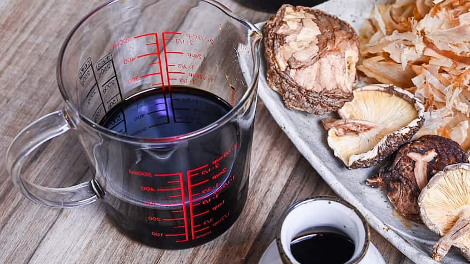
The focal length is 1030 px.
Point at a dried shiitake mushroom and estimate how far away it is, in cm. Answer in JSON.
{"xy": [310, 58], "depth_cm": 57.3}
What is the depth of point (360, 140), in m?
0.58
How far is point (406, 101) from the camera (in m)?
0.58
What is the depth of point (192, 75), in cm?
55.1
